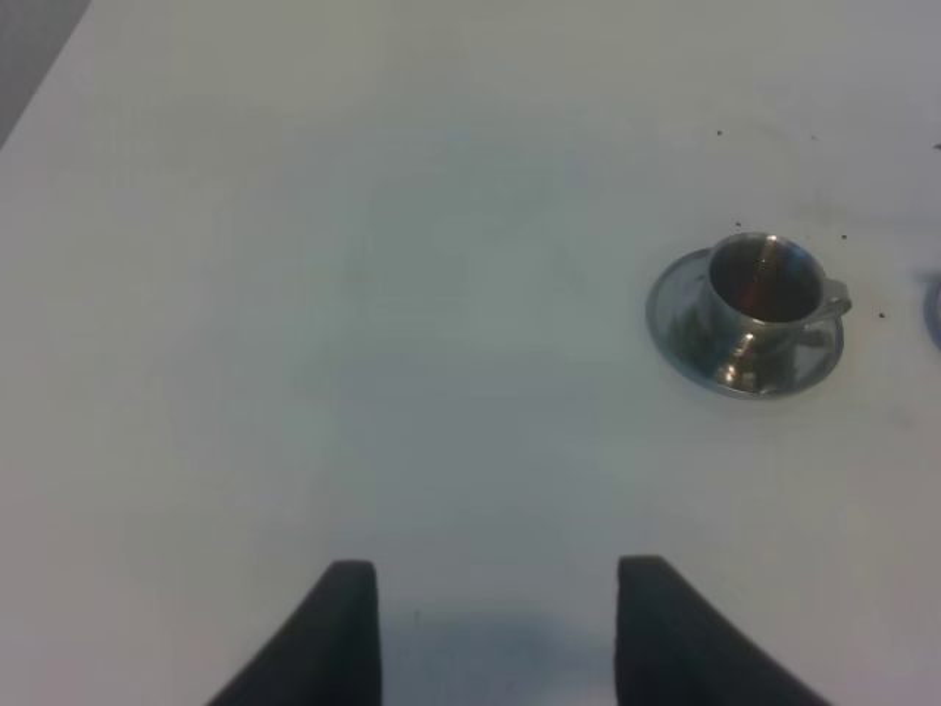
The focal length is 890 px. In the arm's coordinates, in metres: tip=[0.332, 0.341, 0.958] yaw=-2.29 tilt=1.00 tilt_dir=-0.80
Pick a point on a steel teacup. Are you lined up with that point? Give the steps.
Steel teacup: pixel (760, 284)
Spot straight below the gripper: below the picture
Offset right in the picture ≈ 0.150 m
Offset up in the picture ≈ 0.211 m
Picture right, in the arm's axes = (cos(yaw), sin(yaw)) = (cos(-2.29), sin(-2.29)) = (-0.659, -0.752)
Picture up, in the arm's axes = (-sin(yaw), cos(yaw)) = (0.752, -0.659)
Move = offset right × picture right + offset up × picture up = 0.150 × (-0.659, -0.752) + 0.211 × (0.752, -0.659) = (0.060, -0.252) m
New position = tip + move = (0.332, 0.341) + (0.060, -0.252) = (0.392, 0.089) m
Distance to move = √(0.060² + (-0.252)²) = 0.259 m
Lined up (within 0.02 m)? 0.259 ≥ 0.02, so no
